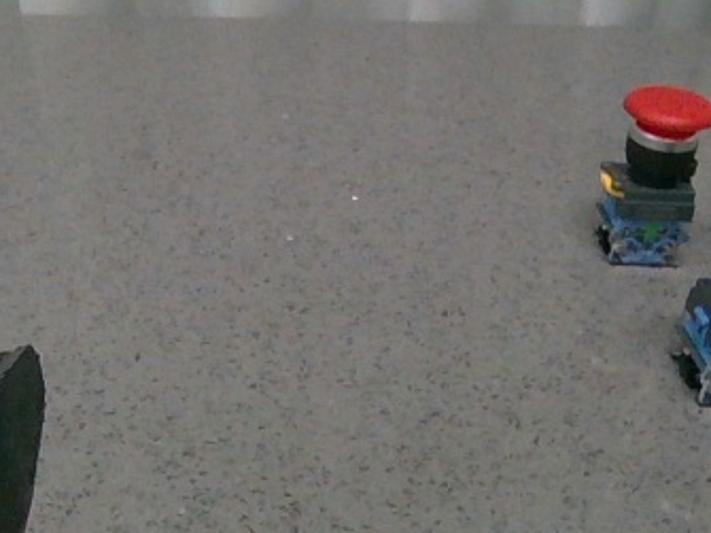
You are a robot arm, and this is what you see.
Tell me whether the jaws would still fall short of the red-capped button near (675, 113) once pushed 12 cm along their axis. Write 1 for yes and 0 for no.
1
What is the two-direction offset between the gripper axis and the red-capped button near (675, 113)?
right: 14.9 cm and down: 8.0 cm
